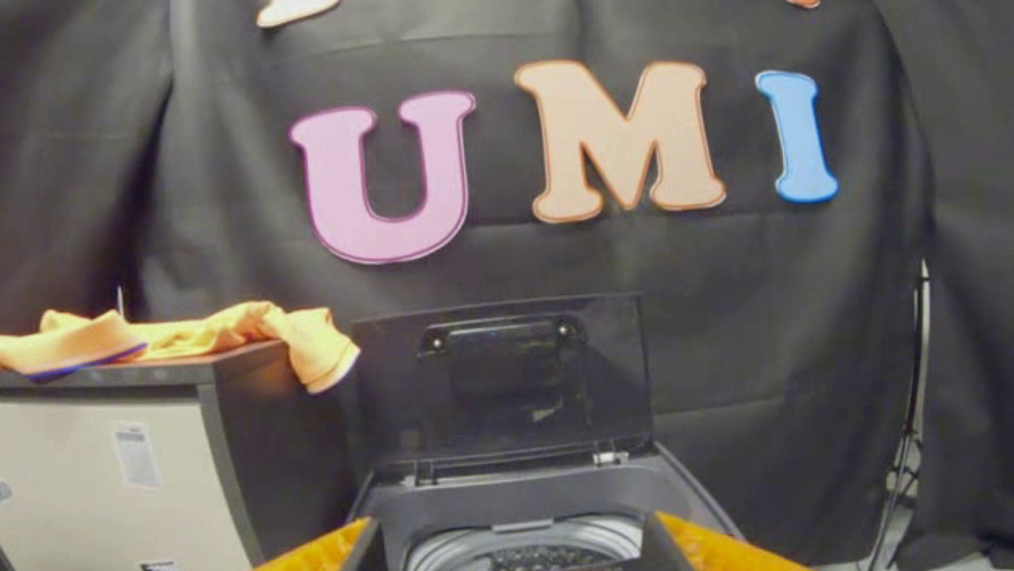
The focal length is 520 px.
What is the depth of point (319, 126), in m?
0.763
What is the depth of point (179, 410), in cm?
28.6
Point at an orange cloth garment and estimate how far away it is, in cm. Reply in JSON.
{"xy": [75, 342], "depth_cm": 27.2}
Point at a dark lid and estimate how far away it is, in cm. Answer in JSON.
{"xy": [493, 381], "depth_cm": 59.9}
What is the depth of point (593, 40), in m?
0.771
